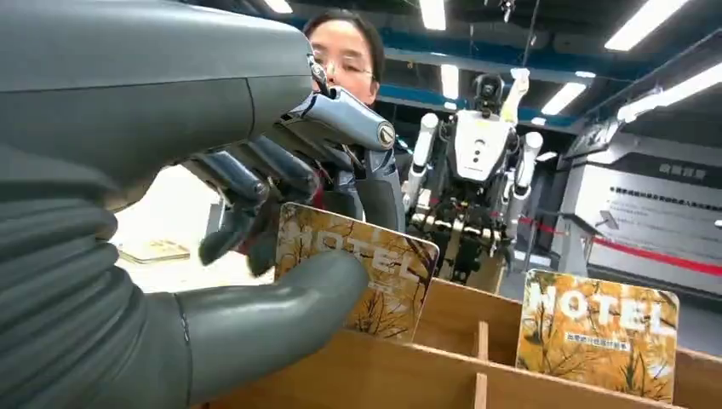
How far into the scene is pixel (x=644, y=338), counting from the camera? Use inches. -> 4
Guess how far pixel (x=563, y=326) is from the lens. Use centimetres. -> 10
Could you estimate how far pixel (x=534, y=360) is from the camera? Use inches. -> 4
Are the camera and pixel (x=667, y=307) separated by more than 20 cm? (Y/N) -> N
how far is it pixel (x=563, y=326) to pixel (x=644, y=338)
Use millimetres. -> 21
